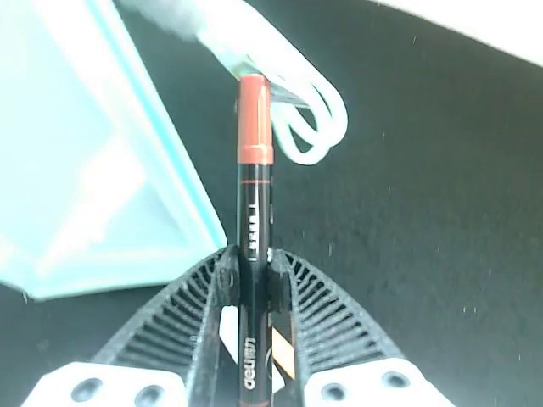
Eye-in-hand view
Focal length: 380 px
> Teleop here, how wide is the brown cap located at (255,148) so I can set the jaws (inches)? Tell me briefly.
Something like 0.4 in.
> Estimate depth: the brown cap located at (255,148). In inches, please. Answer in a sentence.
It's about 5.3 in away.
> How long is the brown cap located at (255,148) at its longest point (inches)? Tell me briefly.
1.3 in end to end.
